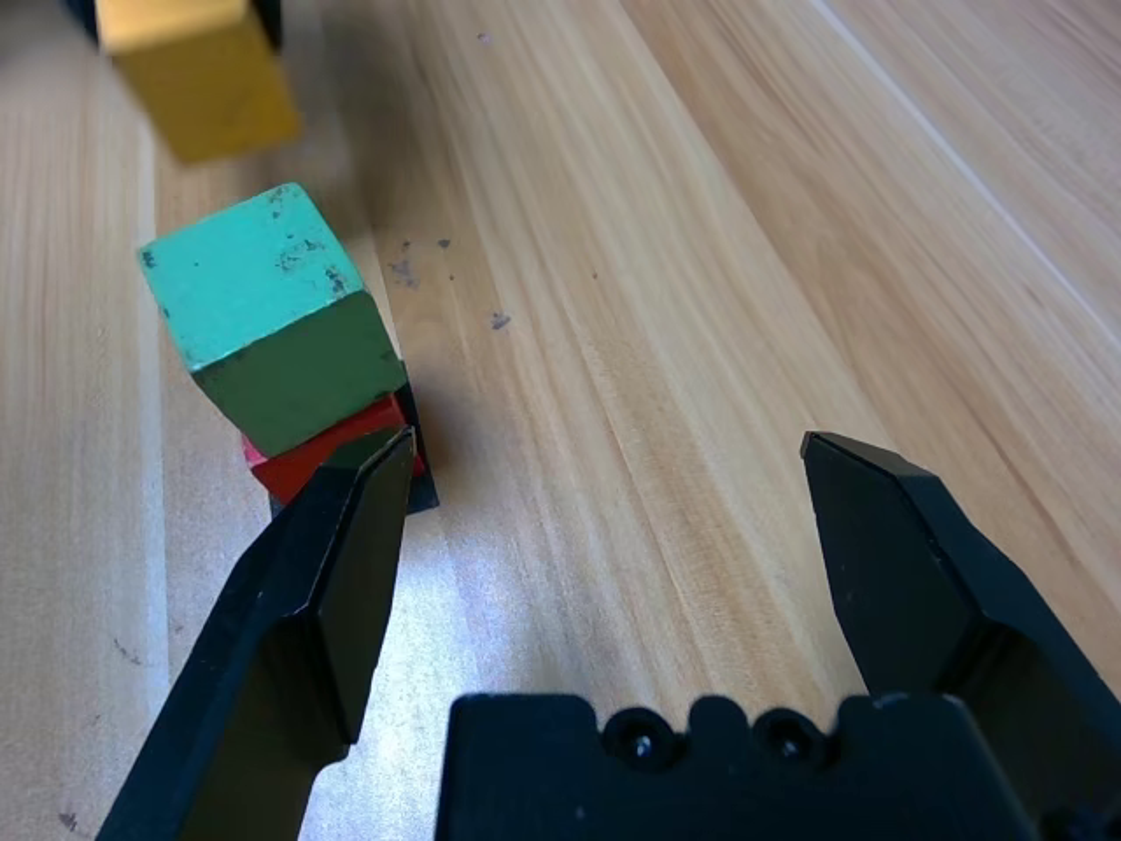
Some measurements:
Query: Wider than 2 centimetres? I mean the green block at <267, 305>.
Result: Yes
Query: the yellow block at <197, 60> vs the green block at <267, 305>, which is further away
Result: The yellow block
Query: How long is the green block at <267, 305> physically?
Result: 5.6 centimetres
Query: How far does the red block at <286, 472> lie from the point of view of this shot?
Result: 17.8 centimetres
